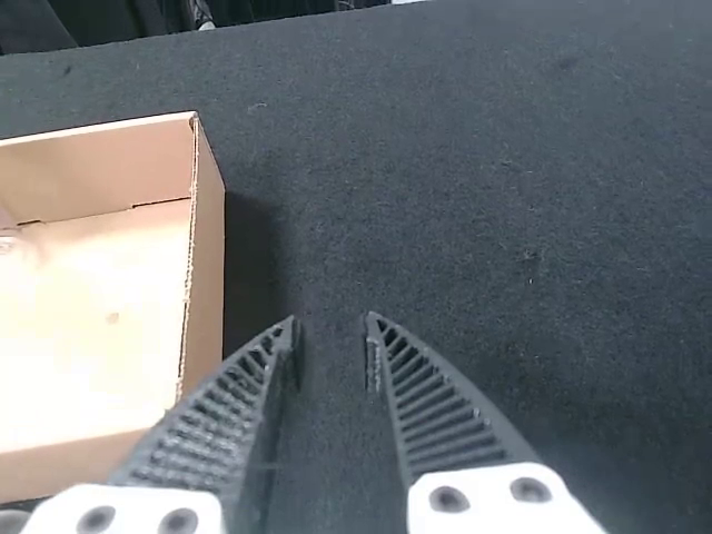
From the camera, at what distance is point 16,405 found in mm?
221

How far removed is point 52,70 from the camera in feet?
1.229

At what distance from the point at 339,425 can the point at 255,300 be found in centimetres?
7.3

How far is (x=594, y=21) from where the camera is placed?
34.4 centimetres

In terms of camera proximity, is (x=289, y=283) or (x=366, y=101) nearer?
(x=289, y=283)

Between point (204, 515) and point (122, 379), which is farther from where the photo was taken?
point (122, 379)

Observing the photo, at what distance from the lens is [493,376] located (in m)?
0.208

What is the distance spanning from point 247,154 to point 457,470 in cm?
24.9

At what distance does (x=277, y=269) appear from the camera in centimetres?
25.0

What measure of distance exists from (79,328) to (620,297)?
24.8 cm

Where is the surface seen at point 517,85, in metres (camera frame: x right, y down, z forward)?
(0.104, -0.109, 0.314)

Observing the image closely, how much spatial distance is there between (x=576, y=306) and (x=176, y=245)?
0.643 ft

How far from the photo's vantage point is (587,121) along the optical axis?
289 mm

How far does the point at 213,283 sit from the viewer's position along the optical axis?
0.224 metres

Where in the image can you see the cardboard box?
(191, 223)

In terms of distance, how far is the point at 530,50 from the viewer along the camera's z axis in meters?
0.333

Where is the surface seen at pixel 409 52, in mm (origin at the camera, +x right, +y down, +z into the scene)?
(41, -142, 345)

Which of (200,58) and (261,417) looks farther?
(200,58)
